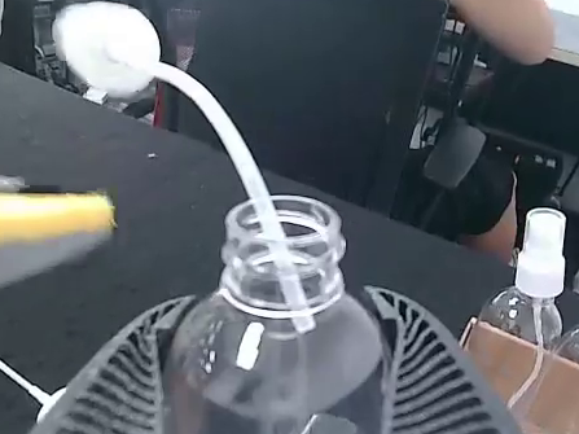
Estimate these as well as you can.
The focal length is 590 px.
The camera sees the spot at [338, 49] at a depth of 81 centimetres.
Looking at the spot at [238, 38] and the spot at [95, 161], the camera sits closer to the spot at [95, 161].
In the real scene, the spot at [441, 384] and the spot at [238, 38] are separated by 83 centimetres, point to point.
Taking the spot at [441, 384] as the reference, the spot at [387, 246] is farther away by 43 centimetres.
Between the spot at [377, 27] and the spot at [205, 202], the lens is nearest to the spot at [205, 202].
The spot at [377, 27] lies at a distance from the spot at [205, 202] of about 37 centimetres.
